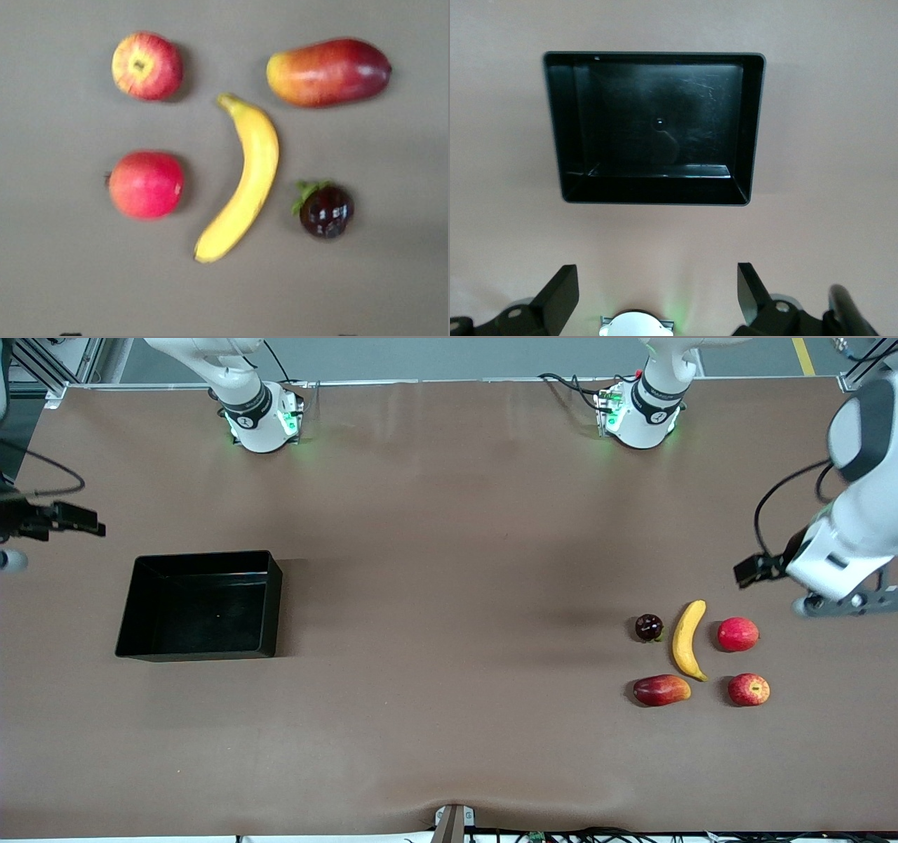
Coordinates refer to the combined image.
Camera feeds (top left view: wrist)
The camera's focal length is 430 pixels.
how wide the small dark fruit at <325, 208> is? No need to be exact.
55 mm
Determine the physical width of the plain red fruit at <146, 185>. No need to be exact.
80 mm
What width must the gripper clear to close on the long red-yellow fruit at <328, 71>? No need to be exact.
61 mm
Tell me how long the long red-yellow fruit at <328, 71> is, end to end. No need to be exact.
118 mm
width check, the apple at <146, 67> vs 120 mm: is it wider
no
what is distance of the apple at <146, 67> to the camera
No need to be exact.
427 mm
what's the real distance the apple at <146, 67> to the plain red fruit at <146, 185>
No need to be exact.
119 mm
